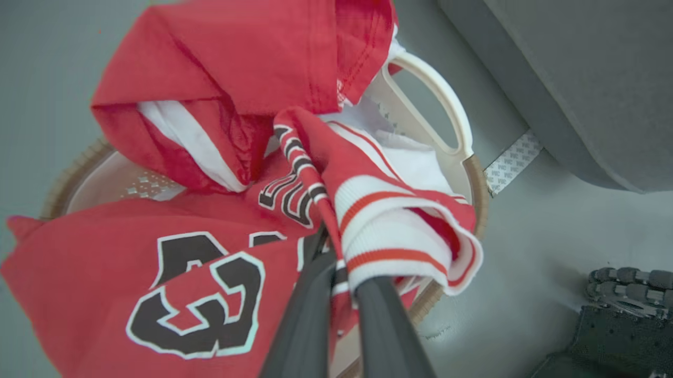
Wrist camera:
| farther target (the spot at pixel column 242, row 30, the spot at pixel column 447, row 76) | the spot at pixel column 447, row 76 |
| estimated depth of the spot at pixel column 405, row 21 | 15.8 inches |
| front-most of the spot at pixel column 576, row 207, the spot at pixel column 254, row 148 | the spot at pixel column 254, row 148 |
